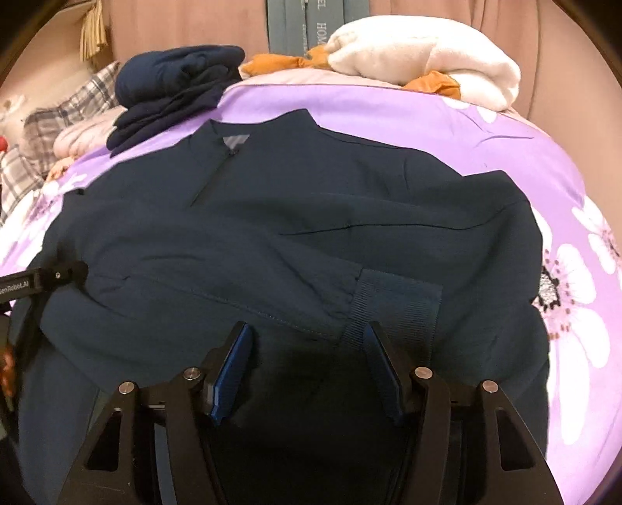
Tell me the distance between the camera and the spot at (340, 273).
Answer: 13.9 centimeters
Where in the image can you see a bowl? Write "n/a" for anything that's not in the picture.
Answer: n/a
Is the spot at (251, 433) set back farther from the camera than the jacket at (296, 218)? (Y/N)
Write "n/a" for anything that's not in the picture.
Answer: N
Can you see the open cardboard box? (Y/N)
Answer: N
